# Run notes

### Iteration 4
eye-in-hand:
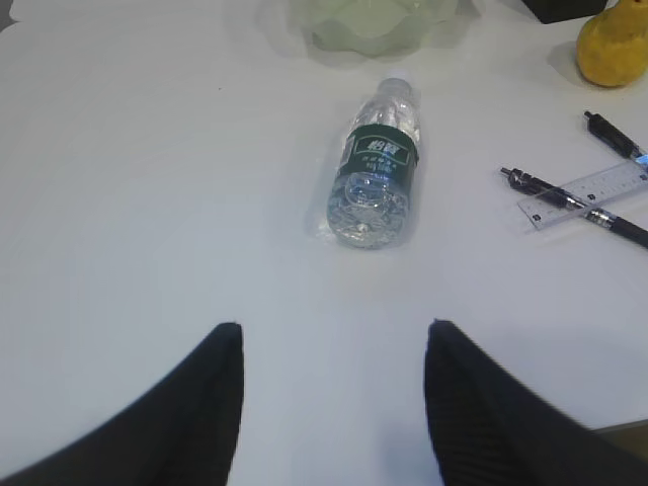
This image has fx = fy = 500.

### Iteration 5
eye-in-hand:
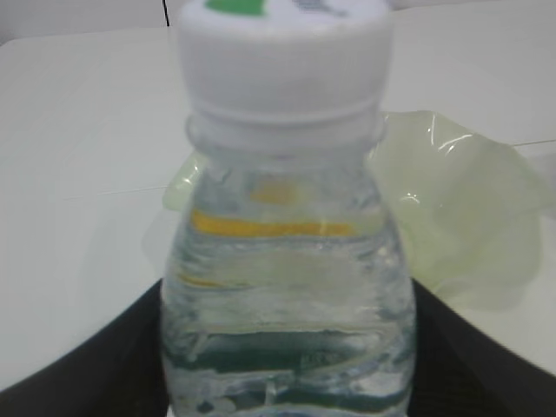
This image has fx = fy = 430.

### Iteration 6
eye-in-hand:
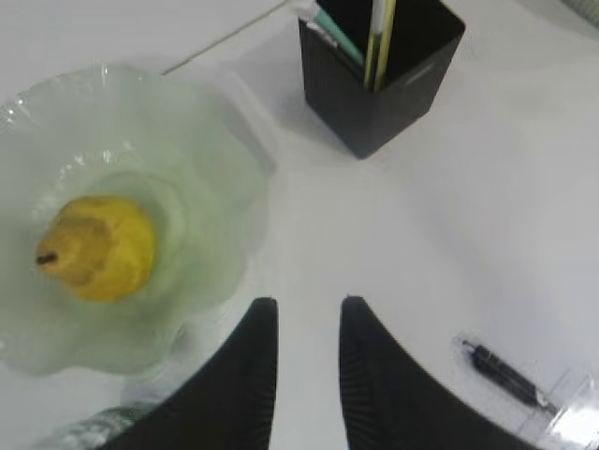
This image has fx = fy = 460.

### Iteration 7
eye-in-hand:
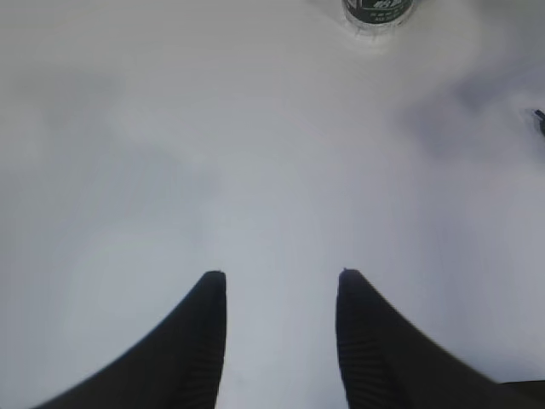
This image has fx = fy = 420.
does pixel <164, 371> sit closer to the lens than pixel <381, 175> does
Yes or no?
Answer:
yes
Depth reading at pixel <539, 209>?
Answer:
33 cm
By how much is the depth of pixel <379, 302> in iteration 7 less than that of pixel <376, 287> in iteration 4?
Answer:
27 cm
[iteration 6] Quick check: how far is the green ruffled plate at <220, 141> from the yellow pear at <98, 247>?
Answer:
11 cm
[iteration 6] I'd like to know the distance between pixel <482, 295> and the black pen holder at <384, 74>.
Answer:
17 cm
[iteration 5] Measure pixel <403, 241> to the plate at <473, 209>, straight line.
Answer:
5 cm
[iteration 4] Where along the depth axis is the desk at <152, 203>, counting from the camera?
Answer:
43 cm
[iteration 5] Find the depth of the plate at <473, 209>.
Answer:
27 cm
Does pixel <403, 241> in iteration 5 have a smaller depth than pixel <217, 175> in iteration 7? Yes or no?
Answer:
yes
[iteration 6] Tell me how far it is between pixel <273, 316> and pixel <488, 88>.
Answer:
34 cm
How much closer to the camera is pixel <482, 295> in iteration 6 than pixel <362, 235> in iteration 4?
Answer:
5 cm
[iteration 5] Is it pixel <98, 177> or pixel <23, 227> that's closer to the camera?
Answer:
pixel <23, 227>
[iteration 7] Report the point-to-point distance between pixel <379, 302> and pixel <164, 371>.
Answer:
5 cm
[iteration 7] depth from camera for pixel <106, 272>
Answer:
39 cm
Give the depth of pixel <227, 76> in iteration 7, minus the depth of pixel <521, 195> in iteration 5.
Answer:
14 cm
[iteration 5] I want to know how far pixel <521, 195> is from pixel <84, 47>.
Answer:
74 cm
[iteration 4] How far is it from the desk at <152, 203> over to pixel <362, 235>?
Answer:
19 cm
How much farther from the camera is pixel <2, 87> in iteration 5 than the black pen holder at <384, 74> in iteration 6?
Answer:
27 cm
